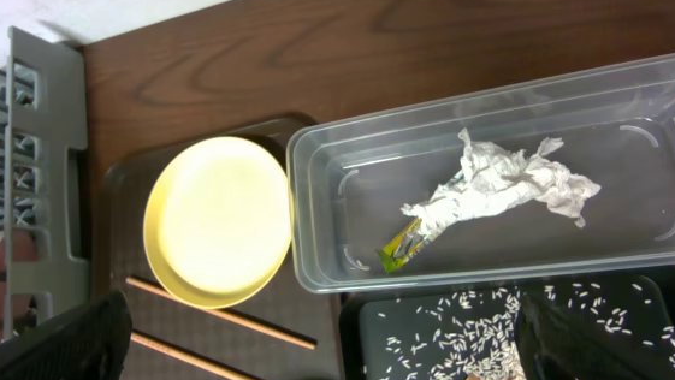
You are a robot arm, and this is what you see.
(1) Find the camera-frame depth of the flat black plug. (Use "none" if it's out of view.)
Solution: none
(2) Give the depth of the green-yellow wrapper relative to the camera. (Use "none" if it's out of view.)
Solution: 34.2 centimeters.
